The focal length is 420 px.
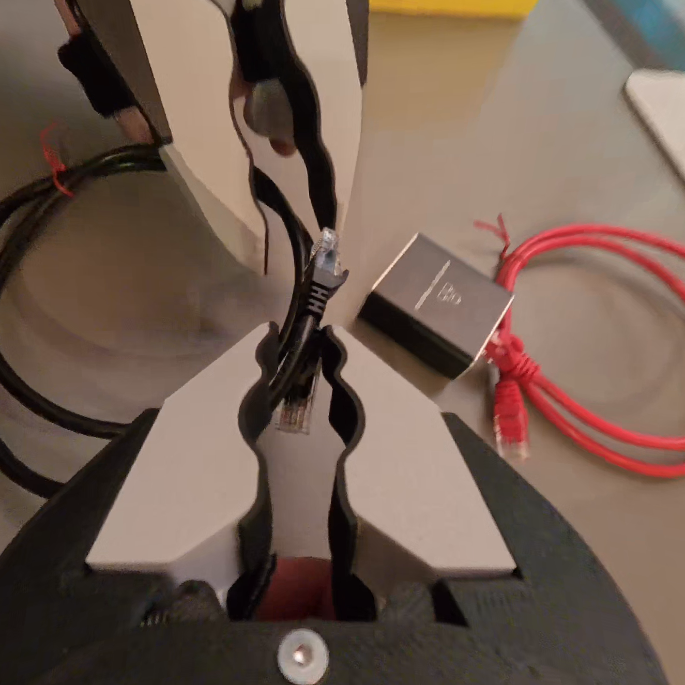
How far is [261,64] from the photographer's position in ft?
0.551

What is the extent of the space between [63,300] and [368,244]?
6.06 inches

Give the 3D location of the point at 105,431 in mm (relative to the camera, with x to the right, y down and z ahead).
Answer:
(-85, 32, 138)

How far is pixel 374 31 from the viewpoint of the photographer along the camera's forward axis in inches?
12.92

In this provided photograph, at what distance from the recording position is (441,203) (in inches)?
10.55

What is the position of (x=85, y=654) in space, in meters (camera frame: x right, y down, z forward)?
(-0.031, 0.037, 0.044)

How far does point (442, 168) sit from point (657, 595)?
25.3 centimetres

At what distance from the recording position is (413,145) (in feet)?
0.933

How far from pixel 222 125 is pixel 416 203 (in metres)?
0.150

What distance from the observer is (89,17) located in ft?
0.361

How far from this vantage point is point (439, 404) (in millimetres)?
206

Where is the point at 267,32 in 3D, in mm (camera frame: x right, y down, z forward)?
(-27, -104, 148)

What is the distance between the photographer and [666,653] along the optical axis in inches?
7.24

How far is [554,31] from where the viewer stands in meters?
0.404

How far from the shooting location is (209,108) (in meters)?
0.133
